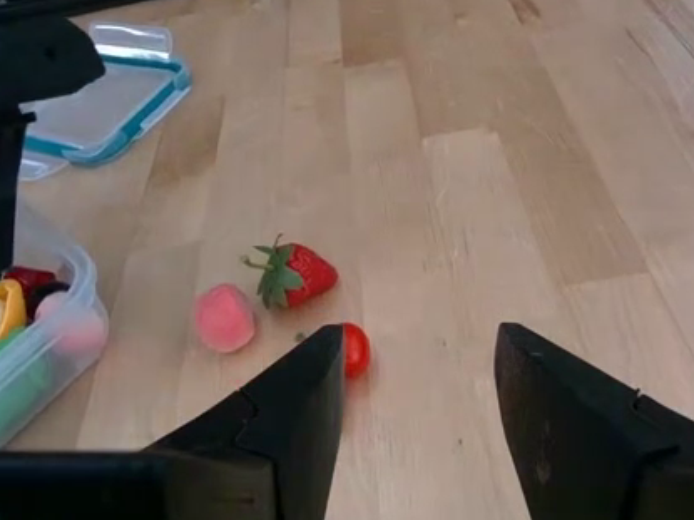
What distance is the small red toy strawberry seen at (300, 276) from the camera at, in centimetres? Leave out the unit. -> 26
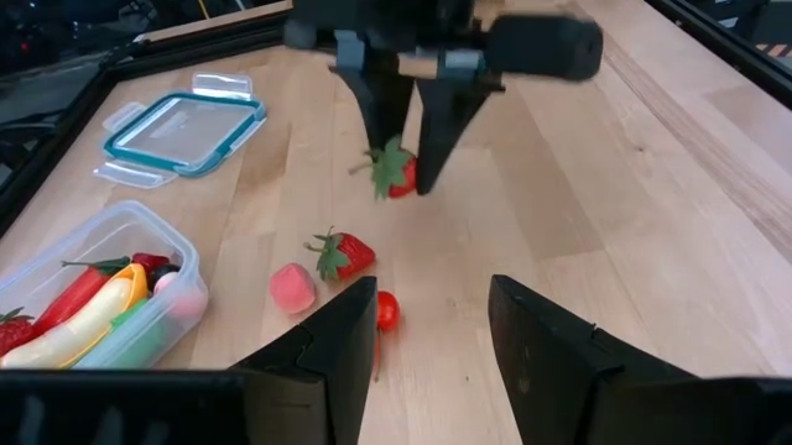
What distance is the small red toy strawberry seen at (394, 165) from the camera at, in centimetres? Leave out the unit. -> 25
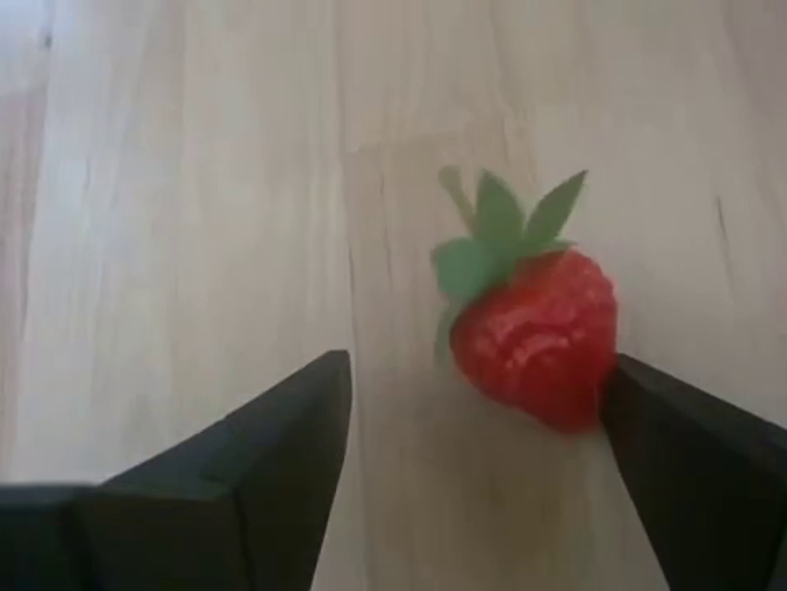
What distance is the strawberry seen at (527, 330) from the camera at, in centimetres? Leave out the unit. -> 10
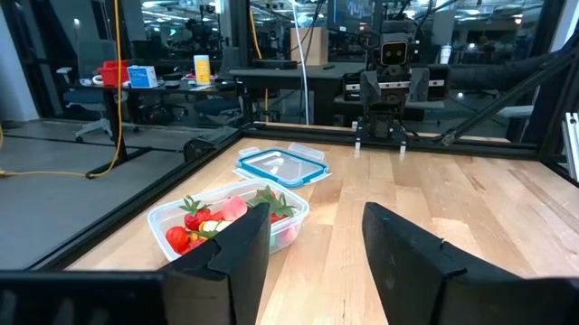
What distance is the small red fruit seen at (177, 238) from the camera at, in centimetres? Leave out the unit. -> 32
